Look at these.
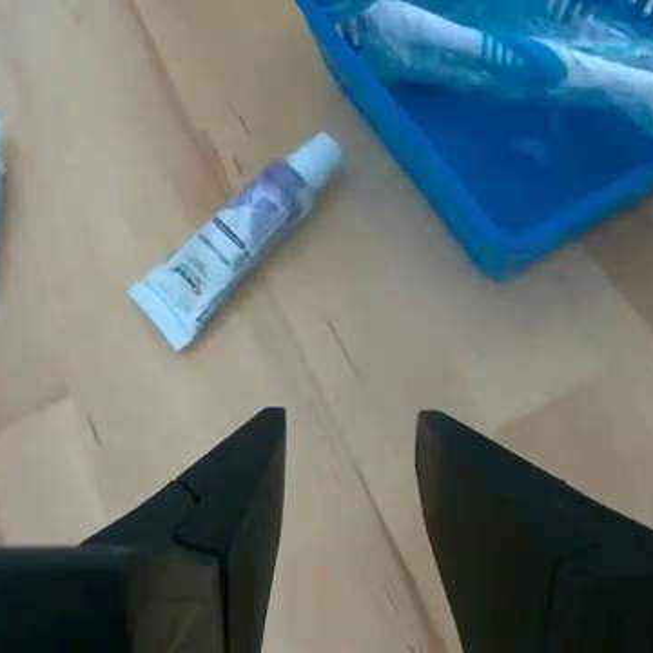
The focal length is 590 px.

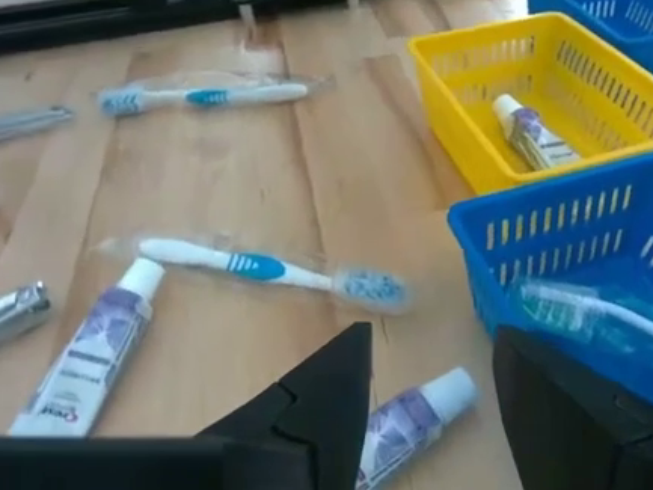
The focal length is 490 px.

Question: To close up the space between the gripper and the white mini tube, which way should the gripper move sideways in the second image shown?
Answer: Left.

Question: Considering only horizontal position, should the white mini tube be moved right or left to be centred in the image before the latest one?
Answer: Right.

